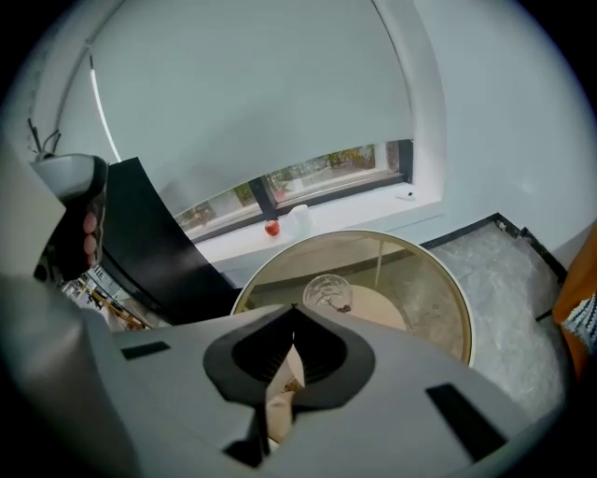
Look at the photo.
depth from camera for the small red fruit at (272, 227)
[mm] Approx. 699mm
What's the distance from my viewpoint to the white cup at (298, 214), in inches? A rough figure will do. Approx. 26in
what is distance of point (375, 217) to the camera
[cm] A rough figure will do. Approx. 59cm
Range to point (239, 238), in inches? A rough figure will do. Approx. 32in
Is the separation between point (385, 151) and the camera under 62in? Yep
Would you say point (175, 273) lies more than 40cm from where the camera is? Yep
